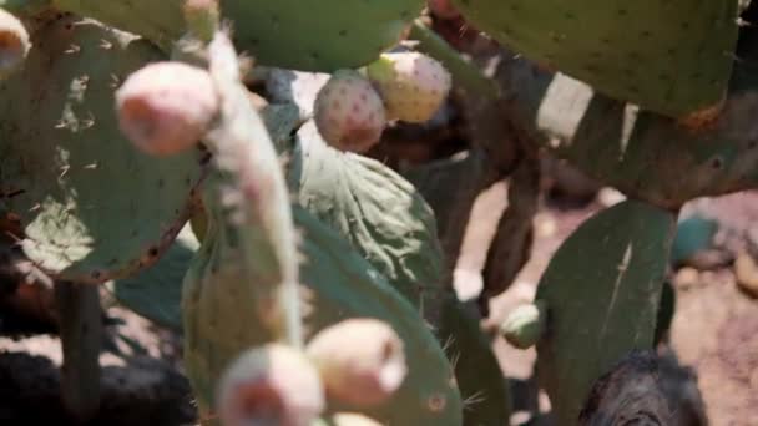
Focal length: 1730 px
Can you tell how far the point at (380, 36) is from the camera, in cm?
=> 146.3cm or so.
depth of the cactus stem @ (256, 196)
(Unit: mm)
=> The depth is 1014mm.
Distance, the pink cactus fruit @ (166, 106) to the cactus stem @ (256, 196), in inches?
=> 2.9in or so.
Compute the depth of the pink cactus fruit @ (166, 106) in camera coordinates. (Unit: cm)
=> Approximately 100.4cm.
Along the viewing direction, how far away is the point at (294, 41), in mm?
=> Looks like 1479mm.
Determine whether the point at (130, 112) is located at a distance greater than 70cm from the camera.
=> yep
